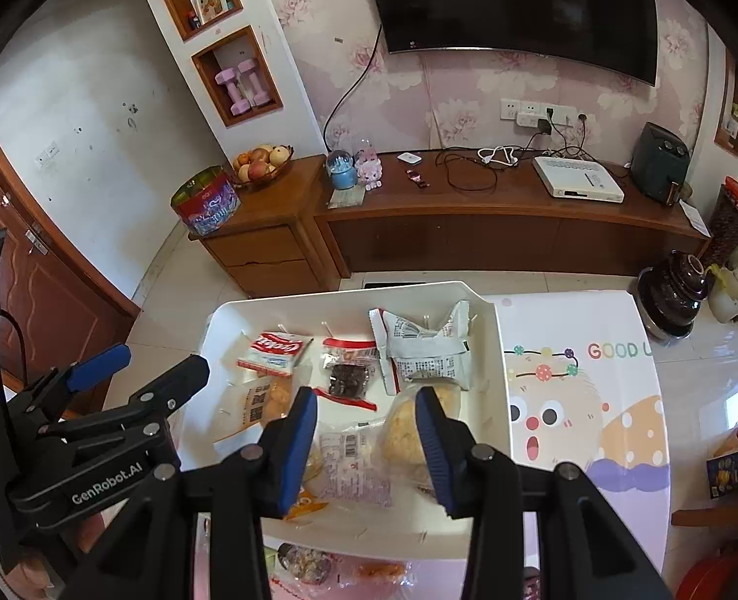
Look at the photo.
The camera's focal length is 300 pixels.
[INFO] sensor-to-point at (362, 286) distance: 1273 millimeters.
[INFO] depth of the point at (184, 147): 1896 millimeters.
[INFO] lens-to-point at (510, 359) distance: 307 millimeters.
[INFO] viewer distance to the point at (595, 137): 865 millimeters.
